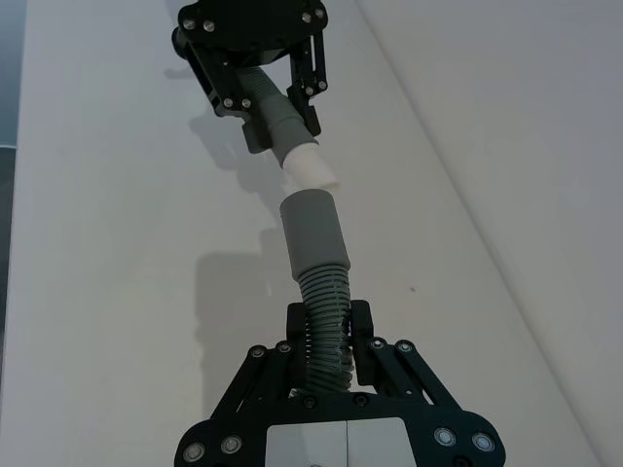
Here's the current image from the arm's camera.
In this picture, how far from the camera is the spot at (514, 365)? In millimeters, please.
380 millimeters
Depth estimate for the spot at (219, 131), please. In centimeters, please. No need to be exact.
34 centimeters
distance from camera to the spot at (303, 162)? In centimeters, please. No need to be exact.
20 centimeters
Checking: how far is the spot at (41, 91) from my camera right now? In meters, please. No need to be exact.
0.29 meters
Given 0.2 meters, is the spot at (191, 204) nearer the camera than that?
nope
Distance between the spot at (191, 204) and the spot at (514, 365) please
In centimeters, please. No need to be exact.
34 centimeters
